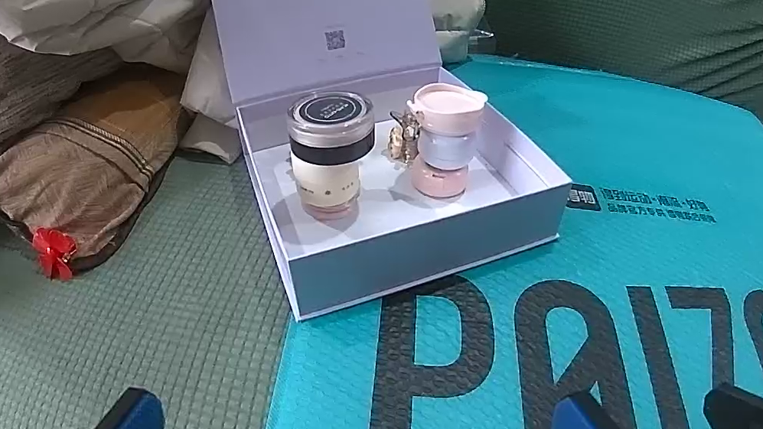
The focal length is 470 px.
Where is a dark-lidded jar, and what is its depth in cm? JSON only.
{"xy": [331, 152], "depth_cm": 32.9}
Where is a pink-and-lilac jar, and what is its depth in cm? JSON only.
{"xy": [443, 141], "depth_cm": 36.4}
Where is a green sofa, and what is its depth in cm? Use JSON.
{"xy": [85, 342], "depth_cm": 30.9}
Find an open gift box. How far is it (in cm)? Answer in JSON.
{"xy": [428, 251], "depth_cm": 31.7}
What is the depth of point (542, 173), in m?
0.357
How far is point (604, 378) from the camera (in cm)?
28.2
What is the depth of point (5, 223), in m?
0.367
